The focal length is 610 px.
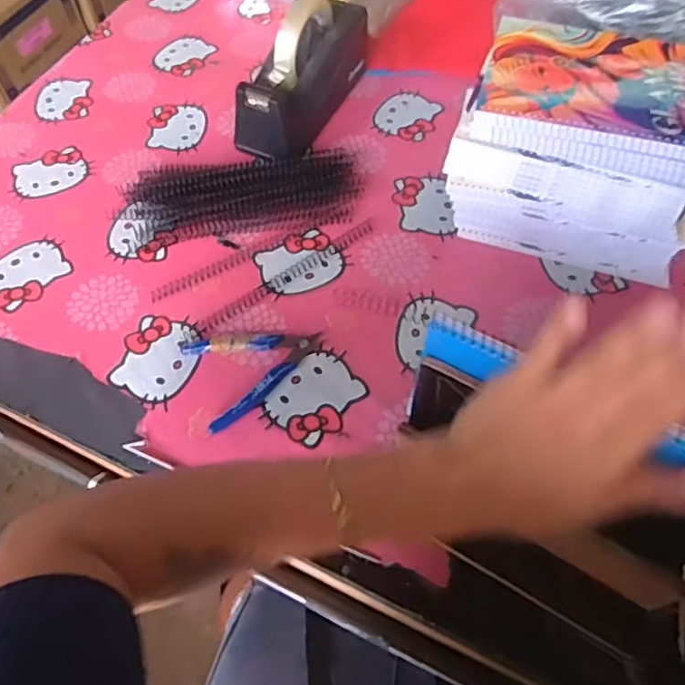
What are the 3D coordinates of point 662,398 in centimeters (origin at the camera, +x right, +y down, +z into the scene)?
(16.4, 2.6, 33.1)

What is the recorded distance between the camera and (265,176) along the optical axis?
650mm

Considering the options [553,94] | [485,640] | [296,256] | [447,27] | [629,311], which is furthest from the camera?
[447,27]

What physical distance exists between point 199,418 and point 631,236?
415mm

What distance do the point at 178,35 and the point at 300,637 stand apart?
761 millimetres

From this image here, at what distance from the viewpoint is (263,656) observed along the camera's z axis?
2.208 feet

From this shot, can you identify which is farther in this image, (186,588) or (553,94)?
(553,94)

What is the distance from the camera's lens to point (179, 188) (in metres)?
0.648

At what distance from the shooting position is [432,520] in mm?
378

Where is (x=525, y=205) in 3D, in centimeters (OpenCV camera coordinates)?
(16.8, -12.8, 55.7)

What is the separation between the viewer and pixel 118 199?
0.638m

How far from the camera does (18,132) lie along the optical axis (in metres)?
0.697

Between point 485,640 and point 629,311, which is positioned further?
point 485,640

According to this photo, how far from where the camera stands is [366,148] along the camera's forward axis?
684mm

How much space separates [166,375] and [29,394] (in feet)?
0.387

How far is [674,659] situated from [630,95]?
0.425m

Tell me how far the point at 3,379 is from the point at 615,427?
0.487m

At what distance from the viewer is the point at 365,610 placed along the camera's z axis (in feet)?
1.621

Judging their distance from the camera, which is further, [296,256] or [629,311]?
[296,256]

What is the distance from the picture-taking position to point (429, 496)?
37.7 centimetres

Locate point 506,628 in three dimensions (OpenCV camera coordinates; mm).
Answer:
(112, 193, 470)

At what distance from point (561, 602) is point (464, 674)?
0.089 metres

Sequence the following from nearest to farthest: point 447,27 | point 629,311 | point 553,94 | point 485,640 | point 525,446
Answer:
point 629,311 → point 525,446 → point 485,640 → point 553,94 → point 447,27
